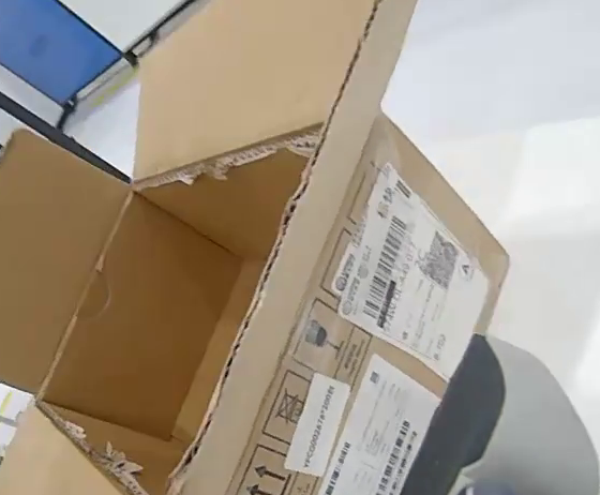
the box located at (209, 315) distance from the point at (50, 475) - 25.2 cm
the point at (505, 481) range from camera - 8.0 cm
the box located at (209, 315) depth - 56.0 cm
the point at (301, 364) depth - 23.6 cm
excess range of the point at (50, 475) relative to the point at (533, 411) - 24.9 cm
